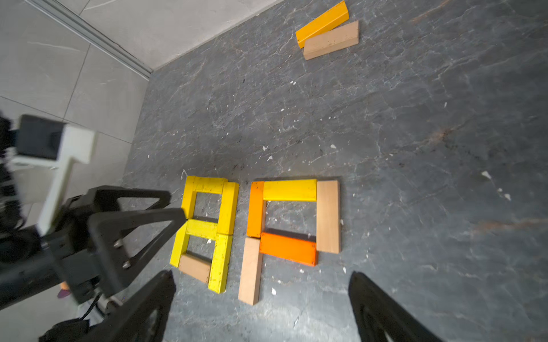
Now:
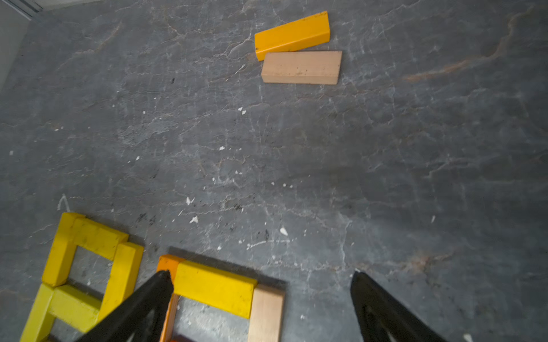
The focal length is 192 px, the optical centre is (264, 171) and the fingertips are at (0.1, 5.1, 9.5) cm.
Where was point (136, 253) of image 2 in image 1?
[235, 185]
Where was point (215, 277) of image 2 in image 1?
[289, 182]
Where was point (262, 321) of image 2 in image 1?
[325, 197]
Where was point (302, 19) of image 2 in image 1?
[327, 11]
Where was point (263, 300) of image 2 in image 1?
[324, 185]
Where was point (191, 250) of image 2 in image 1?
[270, 176]
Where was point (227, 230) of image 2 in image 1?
[293, 157]
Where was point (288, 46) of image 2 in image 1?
[319, 31]
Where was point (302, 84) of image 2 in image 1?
[333, 52]
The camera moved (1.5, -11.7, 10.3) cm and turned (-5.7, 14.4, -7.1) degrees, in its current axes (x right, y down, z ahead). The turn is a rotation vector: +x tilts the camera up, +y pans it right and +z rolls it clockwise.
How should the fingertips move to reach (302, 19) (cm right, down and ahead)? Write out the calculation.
In image 1: (327, 11)
Lens distortion: small, but non-square pixels can throw off triangulation
Estimated depth ≈ 23.2 cm
Right of the camera ≈ 4.6 cm
Down from the camera ≈ -17.2 cm
From the fingertips = (right, down, depth) - fingertips = (4.6, -17.2, 23.2) - (0.1, 5.1, 9.5) = (4.5, -22.3, 13.7) cm
Between the fingers? no
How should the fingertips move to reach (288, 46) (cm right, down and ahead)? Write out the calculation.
In image 1: (319, 31)
Lens distortion: small, but non-square pixels can throw off triangulation
Estimated depth ≈ 23.4 cm
Right of the camera ≈ 2.9 cm
Down from the camera ≈ -14.3 cm
From the fingertips = (right, down, depth) - fingertips = (2.9, -14.3, 23.4) - (0.1, 5.1, 9.5) = (2.8, -19.4, 13.9) cm
Between the fingers? no
